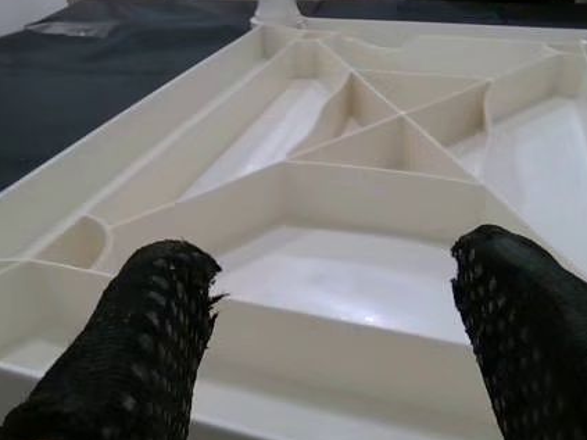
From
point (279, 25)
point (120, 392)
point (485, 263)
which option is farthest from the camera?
point (279, 25)

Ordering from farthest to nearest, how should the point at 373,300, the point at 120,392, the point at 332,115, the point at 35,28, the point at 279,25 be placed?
the point at 35,28 > the point at 279,25 > the point at 332,115 > the point at 373,300 > the point at 120,392

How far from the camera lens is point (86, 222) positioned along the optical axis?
225 mm

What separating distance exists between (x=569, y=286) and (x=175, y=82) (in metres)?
0.333

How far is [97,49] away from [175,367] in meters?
0.628

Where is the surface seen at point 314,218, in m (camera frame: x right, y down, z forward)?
(0.010, -0.001, 0.266)

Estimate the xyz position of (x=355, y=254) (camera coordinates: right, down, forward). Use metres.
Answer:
(0.027, 0.015, 0.243)

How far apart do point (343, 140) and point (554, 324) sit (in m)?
0.232

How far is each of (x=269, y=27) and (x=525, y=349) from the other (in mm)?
472

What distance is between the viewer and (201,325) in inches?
3.53

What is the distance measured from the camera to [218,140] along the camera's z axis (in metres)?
0.341

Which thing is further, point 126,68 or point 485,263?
point 126,68

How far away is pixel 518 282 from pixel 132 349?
0.051 m

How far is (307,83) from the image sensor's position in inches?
18.14

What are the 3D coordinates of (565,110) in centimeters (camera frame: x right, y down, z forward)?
(18.6, -7.5, 38.8)

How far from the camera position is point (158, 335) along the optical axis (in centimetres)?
7.2

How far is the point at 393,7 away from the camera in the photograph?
747 mm

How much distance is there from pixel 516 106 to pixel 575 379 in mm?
350

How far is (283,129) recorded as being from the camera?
1.212 feet

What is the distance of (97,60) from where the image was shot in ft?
1.926

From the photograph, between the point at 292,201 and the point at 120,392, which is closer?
the point at 120,392

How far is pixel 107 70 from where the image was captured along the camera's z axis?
0.550 m

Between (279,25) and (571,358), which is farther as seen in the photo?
(279,25)
